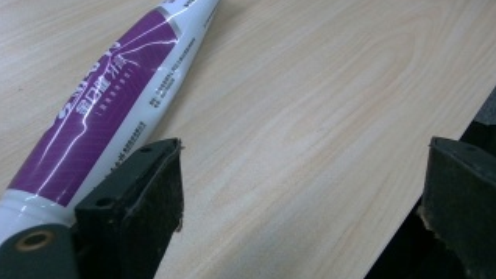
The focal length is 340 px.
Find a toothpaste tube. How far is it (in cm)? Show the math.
Location: (116, 106)
Edges: (77, 89), (147, 138)
Apparent size = sqrt((147 - 77)^2 + (138 - 89)^2) = 85 px
True size: about 3.5 cm
Depth = focal length * true size / apparent size = 340 * 3.5 / 85 = 14.0 cm
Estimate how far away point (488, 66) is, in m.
0.223
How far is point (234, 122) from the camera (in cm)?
17.5
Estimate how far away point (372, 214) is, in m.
0.155
